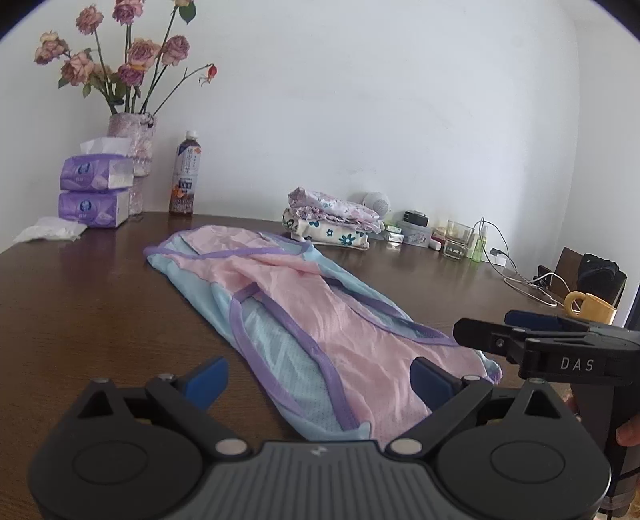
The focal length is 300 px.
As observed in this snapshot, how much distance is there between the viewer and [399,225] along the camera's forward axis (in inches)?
35.41

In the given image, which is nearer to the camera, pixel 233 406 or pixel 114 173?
pixel 233 406

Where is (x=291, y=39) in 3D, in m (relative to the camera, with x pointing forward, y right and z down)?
(0.597, -0.078, -0.685)

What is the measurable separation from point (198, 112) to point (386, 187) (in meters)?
0.592

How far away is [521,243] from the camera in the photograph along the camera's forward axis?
1.156 meters

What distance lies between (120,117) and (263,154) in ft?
1.284

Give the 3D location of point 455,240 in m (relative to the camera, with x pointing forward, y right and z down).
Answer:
(0.815, 0.406, -0.146)

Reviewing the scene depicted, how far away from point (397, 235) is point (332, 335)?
661 mm

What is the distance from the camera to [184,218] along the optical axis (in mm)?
629

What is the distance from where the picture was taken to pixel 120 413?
0.207ft

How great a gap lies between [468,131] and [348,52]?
51.1 cm

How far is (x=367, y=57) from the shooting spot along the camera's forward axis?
675mm

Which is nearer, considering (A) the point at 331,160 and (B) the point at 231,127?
(B) the point at 231,127

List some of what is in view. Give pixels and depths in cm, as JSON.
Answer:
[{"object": "garment", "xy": [304, 320], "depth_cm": 27.9}, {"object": "table", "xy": [80, 304], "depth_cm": 22.2}]

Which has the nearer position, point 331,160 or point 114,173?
point 114,173

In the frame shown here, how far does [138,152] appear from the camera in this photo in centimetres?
52.3

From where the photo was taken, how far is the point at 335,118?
0.737 m

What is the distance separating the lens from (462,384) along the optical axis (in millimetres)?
95
